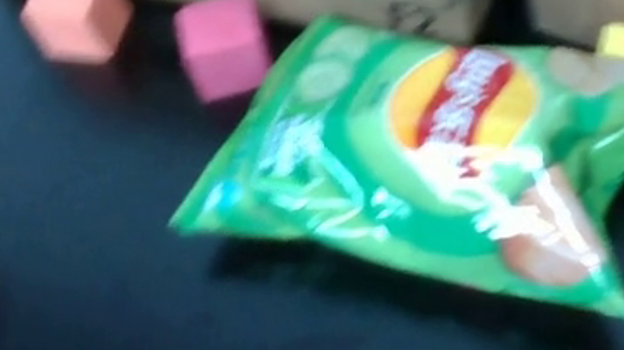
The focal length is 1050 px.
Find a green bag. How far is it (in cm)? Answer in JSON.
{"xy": [467, 167], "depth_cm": 41.7}
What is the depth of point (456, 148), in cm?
42.0
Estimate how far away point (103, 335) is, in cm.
46.5
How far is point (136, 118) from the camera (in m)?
0.536
